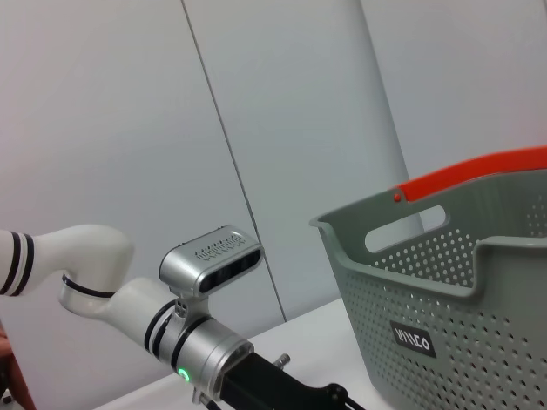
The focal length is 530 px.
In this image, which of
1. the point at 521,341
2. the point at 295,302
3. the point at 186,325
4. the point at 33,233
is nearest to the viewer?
the point at 521,341

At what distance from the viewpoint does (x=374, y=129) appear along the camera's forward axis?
93.2 cm

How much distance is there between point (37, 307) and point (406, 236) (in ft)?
2.035

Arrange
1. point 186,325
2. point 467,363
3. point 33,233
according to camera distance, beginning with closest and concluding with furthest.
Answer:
point 467,363 < point 186,325 < point 33,233

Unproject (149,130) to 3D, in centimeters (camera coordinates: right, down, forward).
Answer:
(-18.8, -11.4, 80.6)

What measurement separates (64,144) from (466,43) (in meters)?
0.575

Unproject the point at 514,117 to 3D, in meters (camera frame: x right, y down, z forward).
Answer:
(0.303, -0.111, 0.666)

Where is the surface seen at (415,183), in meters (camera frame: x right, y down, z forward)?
(0.168, -0.026, 0.624)

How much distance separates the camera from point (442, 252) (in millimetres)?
628

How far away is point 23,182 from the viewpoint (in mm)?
754

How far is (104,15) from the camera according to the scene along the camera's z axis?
77.5 centimetres

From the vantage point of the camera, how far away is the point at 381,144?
0.938 m

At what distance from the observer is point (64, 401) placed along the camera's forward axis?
0.777m

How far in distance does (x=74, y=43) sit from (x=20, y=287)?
1.314ft

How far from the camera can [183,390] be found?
0.722 m

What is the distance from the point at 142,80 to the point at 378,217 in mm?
421

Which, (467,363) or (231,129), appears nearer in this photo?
(467,363)

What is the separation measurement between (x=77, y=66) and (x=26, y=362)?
429 mm

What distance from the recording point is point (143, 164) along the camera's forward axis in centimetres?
80.6

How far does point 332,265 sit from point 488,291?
0.736 ft

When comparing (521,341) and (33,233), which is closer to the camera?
(521,341)

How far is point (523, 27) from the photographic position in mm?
609

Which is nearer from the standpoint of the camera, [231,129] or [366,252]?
[366,252]
